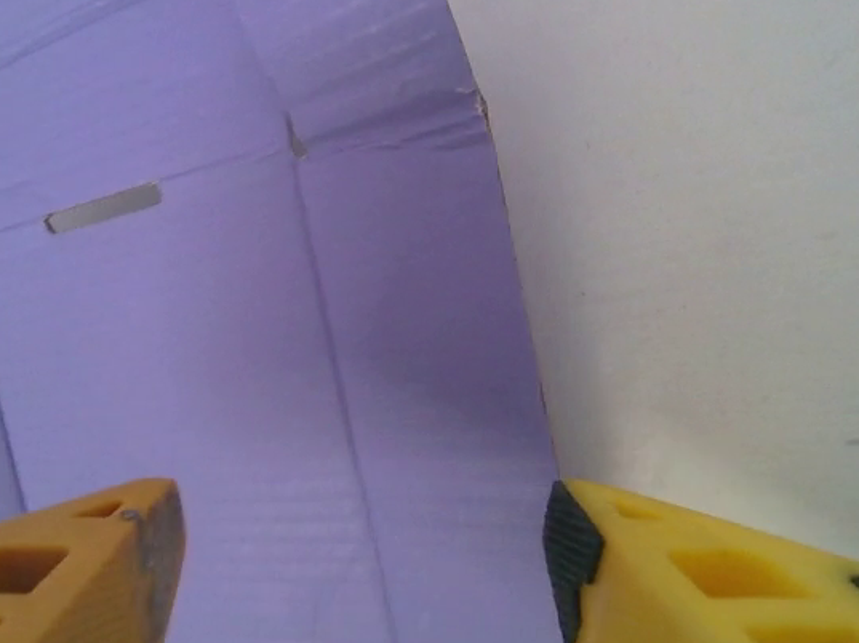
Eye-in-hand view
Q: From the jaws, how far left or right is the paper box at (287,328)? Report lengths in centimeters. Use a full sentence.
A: To line the gripper up with the paper box at (287,328), it needs to move 1.9 centimeters to the left.
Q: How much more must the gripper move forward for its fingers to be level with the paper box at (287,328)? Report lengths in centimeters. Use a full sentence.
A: Projected onto the approach axis, the distance from the fingertips to the paper box at (287,328) comes to 6.1 centimeters.
